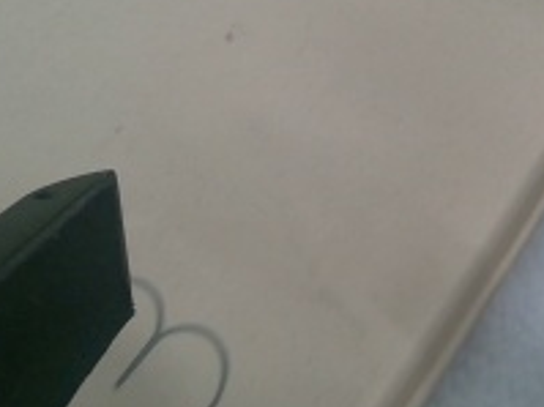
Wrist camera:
Q: So how far away from us is pixel (512, 391) in this picture? Roughly is fine.
A: ~6 inches
Q: depth from camera for pixel (77, 96)
Roughly is fine.
A: ~8 inches
Q: What is the depth value of pixel (25, 189)? Roughly is fine.
A: ~7 inches
Q: How far does pixel (159, 113) lie from the point of view of this shot? Roughly is fine.
A: ~7 inches
Q: Is it more than 3 inches from the camera to pixel (537, 113)? True or false?
A: True
